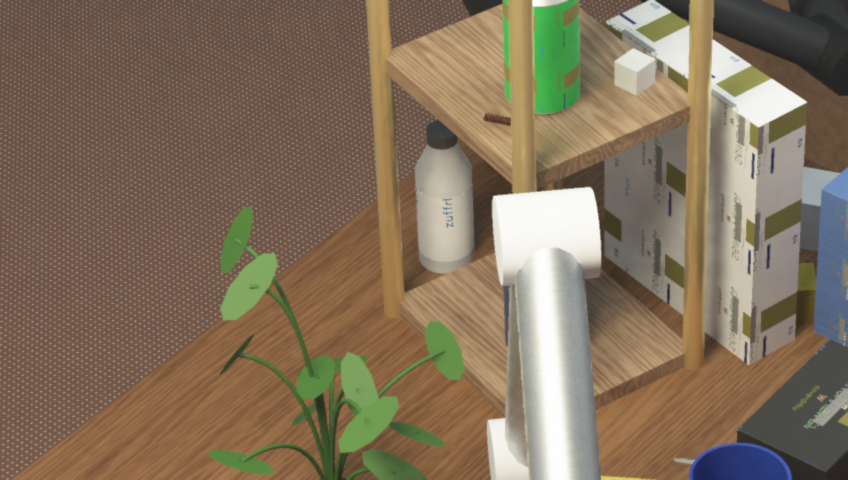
**Question:** What's the depth of the block at column 634, row 72 in this frame (metres)?
**Answer:** approximately 2.68 m

**Question:** Determine the distance from the bottle at column 444, row 202 to the block at column 634, row 72. (Unit: metres)
**Answer:** approximately 0.32 m

**Question:** Depth-wise, the box at column 736, row 194 or the spot at pixel column 583, row 314: which comes first?
**Answer:** the spot at pixel column 583, row 314

**Question:** Where along the depth axis is the bottle at column 444, row 202, counting from the camera (metres)?
**Answer:** approximately 2.93 m

